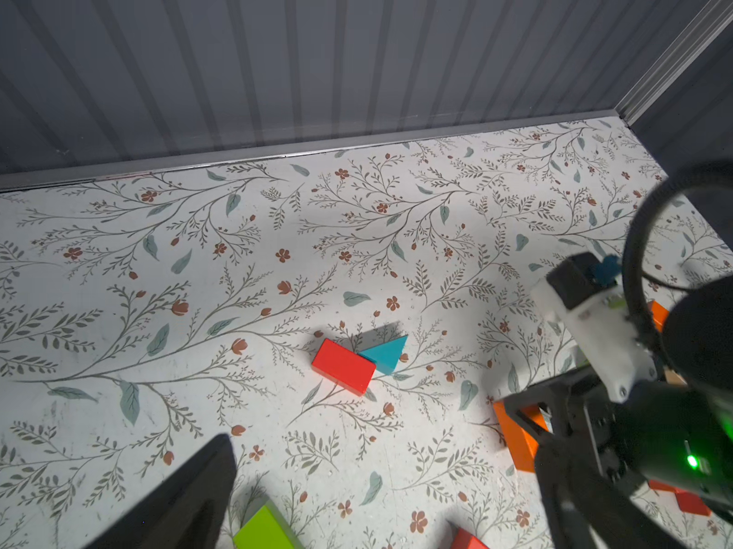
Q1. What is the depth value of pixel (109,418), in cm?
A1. approx. 28.6 cm

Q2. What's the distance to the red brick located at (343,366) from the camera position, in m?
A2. approx. 0.302 m

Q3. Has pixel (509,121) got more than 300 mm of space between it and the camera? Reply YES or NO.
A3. YES

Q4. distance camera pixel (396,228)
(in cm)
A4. approx. 41.5 cm

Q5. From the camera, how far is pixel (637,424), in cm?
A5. approx. 18.2 cm

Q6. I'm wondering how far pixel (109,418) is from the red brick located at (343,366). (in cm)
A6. approx. 20.9 cm

